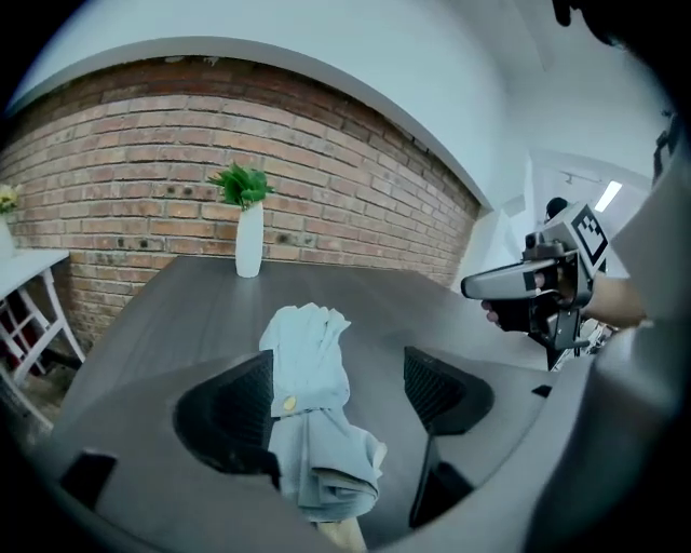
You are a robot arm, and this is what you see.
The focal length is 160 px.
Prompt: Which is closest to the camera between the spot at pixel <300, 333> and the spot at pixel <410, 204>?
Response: the spot at pixel <300, 333>

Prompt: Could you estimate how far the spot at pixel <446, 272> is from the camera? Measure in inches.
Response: approximately 49.5 inches

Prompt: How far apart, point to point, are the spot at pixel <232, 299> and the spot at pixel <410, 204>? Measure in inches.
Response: approximately 34.3 inches

